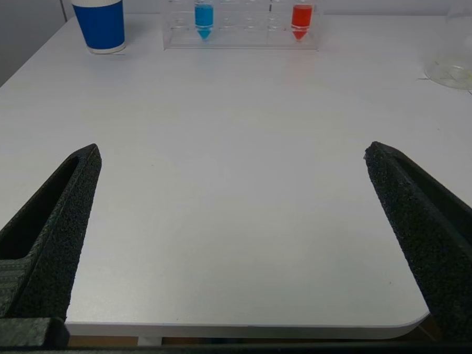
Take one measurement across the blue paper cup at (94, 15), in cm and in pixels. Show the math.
Actual size ≈ 6.6 cm
Edge pixels: (75, 17), (123, 13)
Size in pixels = √((123 - 75)² + (17 - 13)²) = 48 px
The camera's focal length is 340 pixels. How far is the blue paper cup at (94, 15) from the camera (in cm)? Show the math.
Distance = focal length × actual size / size in pixels = 340 × 6.6 / 48 = 46.8 cm
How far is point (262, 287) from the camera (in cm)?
22.6
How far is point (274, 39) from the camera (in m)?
0.530
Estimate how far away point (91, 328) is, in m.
0.210
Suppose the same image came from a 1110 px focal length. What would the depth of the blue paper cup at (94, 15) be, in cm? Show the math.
Distance = focal length × actual size / size in pixels = 1110 × 6.6 / 48 = 152.6 cm
